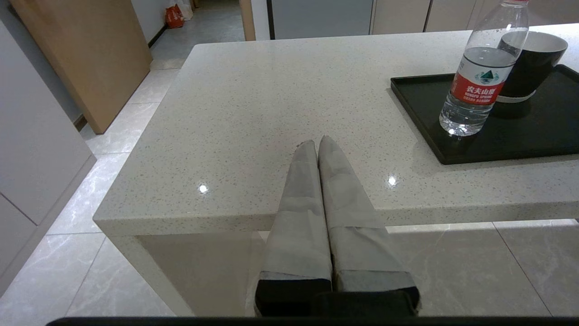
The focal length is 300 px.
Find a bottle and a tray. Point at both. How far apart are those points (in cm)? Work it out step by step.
Bottle: at (497, 39), depth: about 36.5 cm
Tray: at (531, 127), depth: about 46.9 cm
Difference across the image: about 16.1 cm
Depth difference = 46.9 - 36.5 = 10.4 cm
Distance = sqrt(difference across the image^2 + depth difference^2) = sqrt(16.1^2 + 10.4^2) = 19.2 cm
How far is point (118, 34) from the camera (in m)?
1.913
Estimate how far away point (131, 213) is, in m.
0.352
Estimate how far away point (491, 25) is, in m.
0.362
